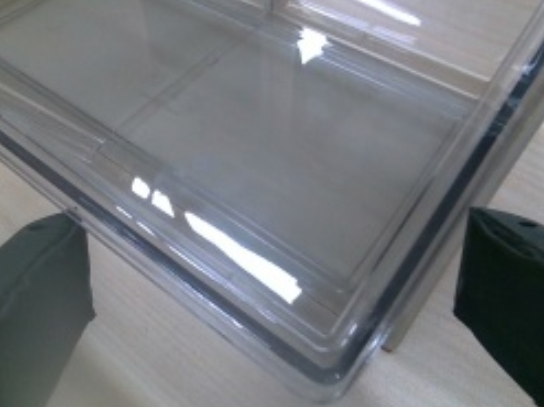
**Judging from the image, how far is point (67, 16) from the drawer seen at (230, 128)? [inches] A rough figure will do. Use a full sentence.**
distance from point (67, 16) to the drawer seen at (230, 128) is roughly 5in

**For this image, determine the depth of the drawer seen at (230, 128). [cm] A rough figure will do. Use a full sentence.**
From the lens, the drawer seen at (230, 128) is about 21cm away.

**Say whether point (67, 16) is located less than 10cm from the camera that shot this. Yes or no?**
No.

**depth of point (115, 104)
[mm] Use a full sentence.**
Point (115, 104) appears at a camera distance of 217mm.

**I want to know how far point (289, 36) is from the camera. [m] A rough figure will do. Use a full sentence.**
The distance between the lens and point (289, 36) is 0.25m.

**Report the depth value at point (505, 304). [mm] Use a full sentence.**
Point (505, 304) is at a depth of 87mm.

